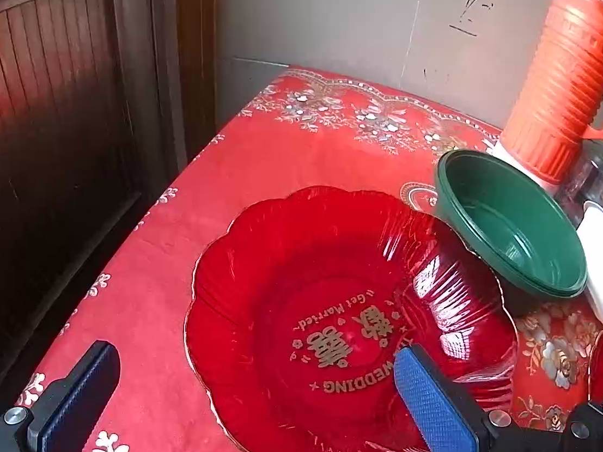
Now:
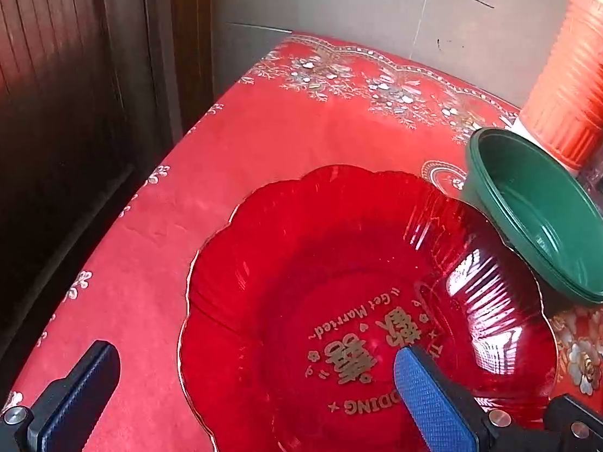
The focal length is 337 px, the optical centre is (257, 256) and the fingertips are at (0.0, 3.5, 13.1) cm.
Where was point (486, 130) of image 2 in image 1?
[456, 152]
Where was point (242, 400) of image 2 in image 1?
[237, 378]
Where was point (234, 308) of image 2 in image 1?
[232, 303]
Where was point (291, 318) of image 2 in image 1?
[278, 313]
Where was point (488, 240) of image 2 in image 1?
[455, 248]
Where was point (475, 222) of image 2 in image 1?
[443, 233]
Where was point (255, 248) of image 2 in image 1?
[248, 255]
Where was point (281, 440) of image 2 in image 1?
[270, 412]
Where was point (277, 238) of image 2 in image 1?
[266, 247]
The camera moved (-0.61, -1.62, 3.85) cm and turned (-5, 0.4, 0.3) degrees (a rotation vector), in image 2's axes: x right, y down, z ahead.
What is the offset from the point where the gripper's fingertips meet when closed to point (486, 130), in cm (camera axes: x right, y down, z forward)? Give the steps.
In image 1: (456, 152)
Lens distortion: too large to triangulate
Depth by eye ≈ 21.4 cm
Right of the camera ≈ 18.7 cm
Down from the camera ≈ -10.3 cm
Offset = (right, down, depth) - fingertips = (18.7, -10.3, 21.4) - (0.0, 3.5, 13.1) = (18.7, -13.8, 8.3) cm
Would the fingertips close on that exact spot? no
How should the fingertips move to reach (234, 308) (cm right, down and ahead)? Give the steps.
In image 1: (232, 303)
Lens distortion: small
Without the rotation = (232, 303) rotated by (5, -0.4, -0.3) degrees = (230, 273)
Disparity in y = 273 - 308 = -35 px
Pixels from centre = 273 - 256 = 17 px
Depth = (focal length × move down - pixels from centre × move ahead) / disparity = (337 × (-1.62) - 17 × 3.85) / (-35) = (-545.94 - 65.45) / (-35) = -611.39 / (-35) = 17.5 cm
Right of the camera = (x - centre x) × depth / focal length = (234 - 257) × 17.5 / 337 = -1.2 cm
Down from the camera = (y - centre y) × depth / focal length = (308 - 256) × 17.5 / 337 = 2.7 cm
Offset = (right, down, depth) - fingertips = (-1.2, 2.7, 17.5) - (0.0, 3.5, 13.1) = (-1.2, -0.8, 4.4) cm
Would the fingertips close on that exact spot? no
